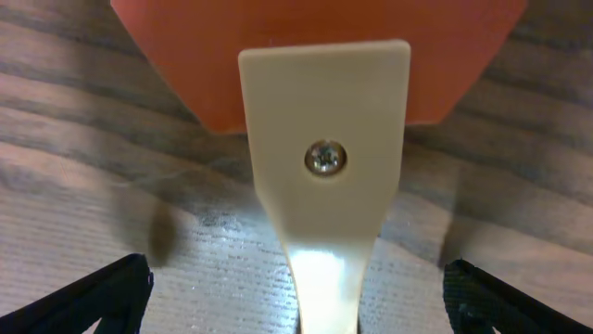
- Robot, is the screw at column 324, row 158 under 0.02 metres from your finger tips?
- No
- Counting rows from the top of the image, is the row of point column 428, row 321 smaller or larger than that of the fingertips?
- Larger
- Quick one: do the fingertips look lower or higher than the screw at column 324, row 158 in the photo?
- Lower
